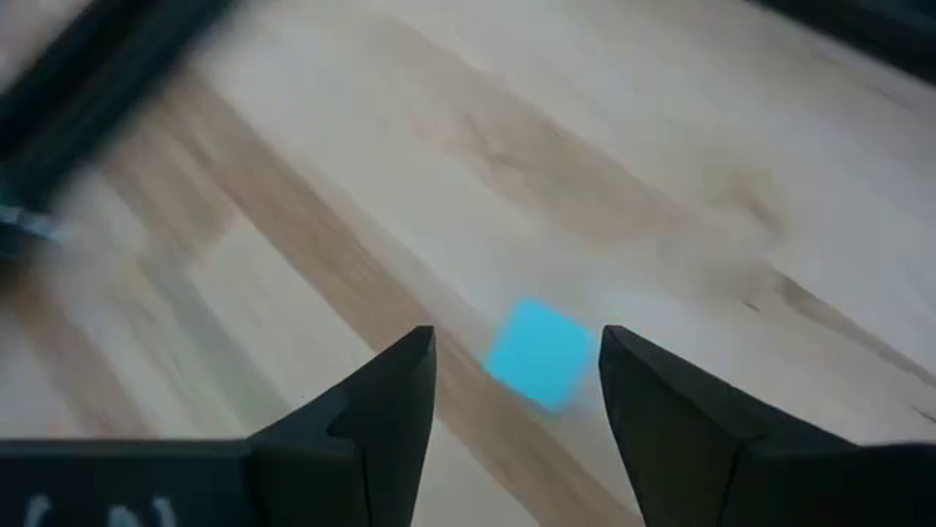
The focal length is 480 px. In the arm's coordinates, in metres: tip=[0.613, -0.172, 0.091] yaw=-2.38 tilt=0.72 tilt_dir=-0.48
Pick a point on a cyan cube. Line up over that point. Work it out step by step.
Cyan cube: at (541, 353)
Spot straight below the gripper: (550, 372)
Error right in the image: about -0.003 m
Error up in the image: about 0.007 m
Image right, in the arm's axes = (cos(yaw), sin(yaw)) = (cos(-2.38), sin(-2.38)) = (-0.724, -0.690)
Image up, in the arm's axes = (-sin(yaw), cos(yaw)) = (0.690, -0.724)
Move = error right * image right + error up * image up = -0.003 * (-0.724, -0.690) + 0.007 * (0.690, -0.724) = (0.007, -0.003) m
Target = tip + move = (0.613, -0.172) + (0.007, -0.003) = (0.620, -0.175) m
Distance to move = sqrt(0.007^2 + (-0.003)^2) = 0.008 m
Lined up already (within 0.02 m)? 0.008 < 0.02, so yes
